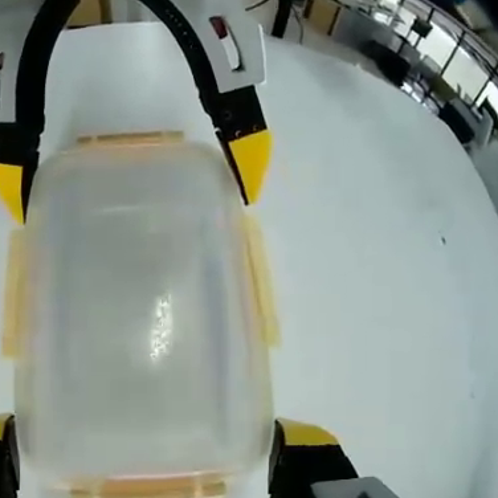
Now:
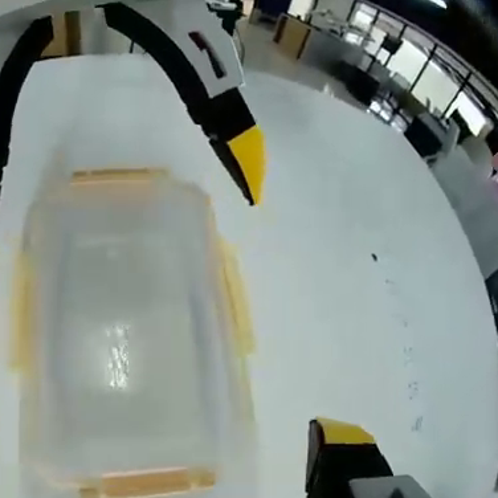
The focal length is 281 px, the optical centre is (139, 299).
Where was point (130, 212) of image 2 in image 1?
hidden
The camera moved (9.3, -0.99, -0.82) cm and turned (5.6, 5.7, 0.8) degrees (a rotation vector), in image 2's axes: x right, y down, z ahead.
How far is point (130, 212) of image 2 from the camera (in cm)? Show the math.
Match in image 1: hidden, so can't triangulate
Estimated depth ≈ 24.0 cm
